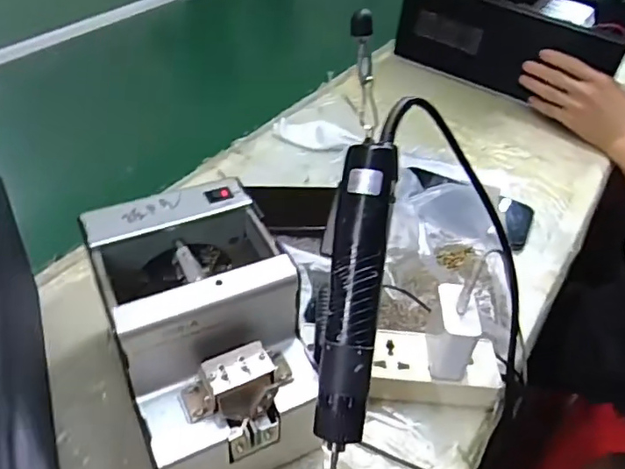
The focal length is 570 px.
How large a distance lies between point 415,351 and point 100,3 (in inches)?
37.50

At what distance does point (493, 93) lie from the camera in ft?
2.919

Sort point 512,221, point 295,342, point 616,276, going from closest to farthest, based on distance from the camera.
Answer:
point 295,342
point 512,221
point 616,276

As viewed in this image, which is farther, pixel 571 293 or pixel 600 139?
pixel 571 293

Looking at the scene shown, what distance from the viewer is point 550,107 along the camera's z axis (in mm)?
804

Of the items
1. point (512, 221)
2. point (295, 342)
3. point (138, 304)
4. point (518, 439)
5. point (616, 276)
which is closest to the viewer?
point (138, 304)

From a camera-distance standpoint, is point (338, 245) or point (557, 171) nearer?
point (338, 245)

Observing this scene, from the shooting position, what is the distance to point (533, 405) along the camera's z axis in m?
0.965

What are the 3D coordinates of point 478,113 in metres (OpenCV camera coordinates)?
(0.250, -0.182, 0.846)

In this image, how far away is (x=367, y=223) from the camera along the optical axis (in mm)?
377

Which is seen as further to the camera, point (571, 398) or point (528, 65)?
point (571, 398)

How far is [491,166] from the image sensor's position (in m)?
0.742

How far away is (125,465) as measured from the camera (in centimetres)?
43.0

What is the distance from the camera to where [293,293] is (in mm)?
399

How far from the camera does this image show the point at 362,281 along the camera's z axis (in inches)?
14.72

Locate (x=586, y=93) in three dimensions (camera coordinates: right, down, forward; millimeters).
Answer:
(371, -191, 757)

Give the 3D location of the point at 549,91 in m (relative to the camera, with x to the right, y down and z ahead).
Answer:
(0.336, -0.203, 0.797)

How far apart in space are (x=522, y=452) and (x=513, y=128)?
580mm

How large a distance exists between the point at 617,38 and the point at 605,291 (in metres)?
0.386

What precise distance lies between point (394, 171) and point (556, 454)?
2.690ft

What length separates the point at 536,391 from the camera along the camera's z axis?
953 millimetres

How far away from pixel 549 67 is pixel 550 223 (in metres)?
0.261

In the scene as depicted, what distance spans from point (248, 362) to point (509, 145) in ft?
1.827
